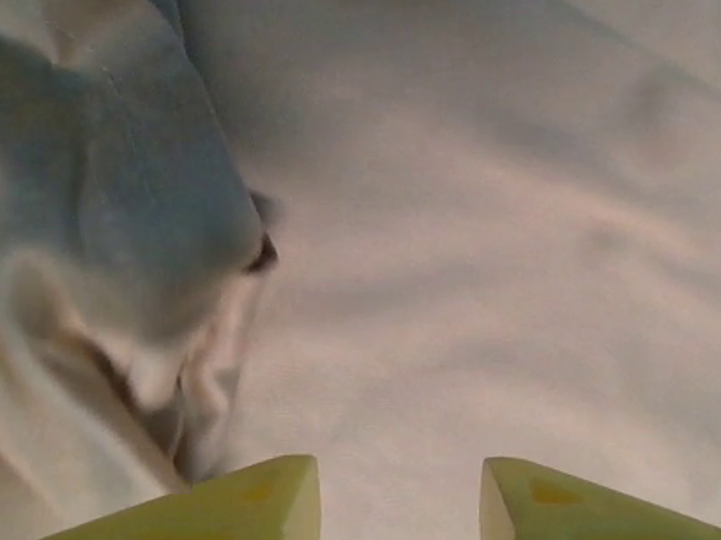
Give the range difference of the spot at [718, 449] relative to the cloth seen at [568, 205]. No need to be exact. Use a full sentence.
The depth of the spot at [718, 449] exceeds that of the cloth seen at [568, 205] by 0.04 m.
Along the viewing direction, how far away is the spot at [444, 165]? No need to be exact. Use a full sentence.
The spot at [444, 165] is at a depth of 0.13 m.
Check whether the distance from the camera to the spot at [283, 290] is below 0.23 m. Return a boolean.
true
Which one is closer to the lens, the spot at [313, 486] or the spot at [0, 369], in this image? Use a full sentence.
Between the spot at [313, 486] and the spot at [0, 369], the one that comes first in depth is the spot at [313, 486].
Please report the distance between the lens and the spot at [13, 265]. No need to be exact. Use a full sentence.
From the viewpoint of this photo, the spot at [13, 265] is 0.11 m away.
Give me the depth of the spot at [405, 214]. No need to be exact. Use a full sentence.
The distance between the lens and the spot at [405, 214] is 0.13 m.
